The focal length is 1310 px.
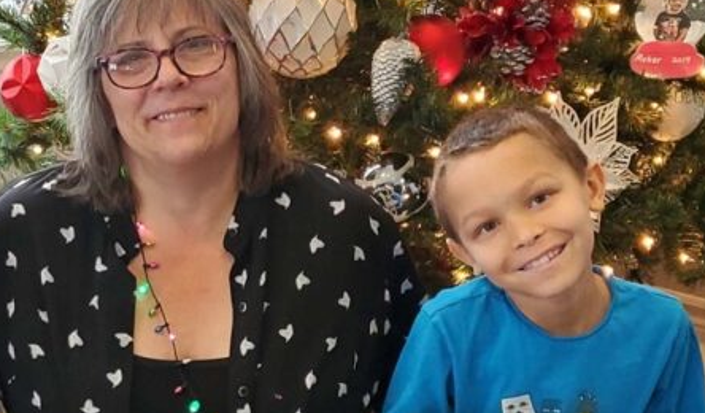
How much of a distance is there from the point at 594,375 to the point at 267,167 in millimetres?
457

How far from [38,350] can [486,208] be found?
551 mm

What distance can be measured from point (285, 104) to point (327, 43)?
23 centimetres

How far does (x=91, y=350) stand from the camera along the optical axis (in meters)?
1.51

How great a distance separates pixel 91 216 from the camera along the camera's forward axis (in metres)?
1.56

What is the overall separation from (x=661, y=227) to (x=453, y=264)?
35cm

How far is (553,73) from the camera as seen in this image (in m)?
2.10

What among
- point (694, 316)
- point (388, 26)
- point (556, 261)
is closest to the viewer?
point (556, 261)

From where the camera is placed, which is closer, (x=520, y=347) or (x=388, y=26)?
(x=520, y=347)

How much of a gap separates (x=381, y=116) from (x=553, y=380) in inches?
25.6

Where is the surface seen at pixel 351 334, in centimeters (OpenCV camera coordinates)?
(0, 15, 157)

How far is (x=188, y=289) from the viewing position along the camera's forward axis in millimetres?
1561

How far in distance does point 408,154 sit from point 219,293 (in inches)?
25.0

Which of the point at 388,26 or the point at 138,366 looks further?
the point at 388,26

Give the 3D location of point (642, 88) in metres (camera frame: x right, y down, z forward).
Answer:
(0.47, -0.19, 2.18)

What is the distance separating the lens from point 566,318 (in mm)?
1540

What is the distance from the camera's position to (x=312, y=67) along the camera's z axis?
1.99 meters

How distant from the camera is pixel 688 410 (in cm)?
158

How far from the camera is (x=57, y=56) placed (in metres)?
2.14

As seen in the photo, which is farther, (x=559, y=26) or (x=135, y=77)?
(x=559, y=26)

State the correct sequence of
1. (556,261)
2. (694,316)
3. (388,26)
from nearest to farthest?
(556,261), (388,26), (694,316)

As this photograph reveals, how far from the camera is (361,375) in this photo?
1582 mm

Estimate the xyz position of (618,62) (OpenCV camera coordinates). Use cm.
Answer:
(45, -24, 226)
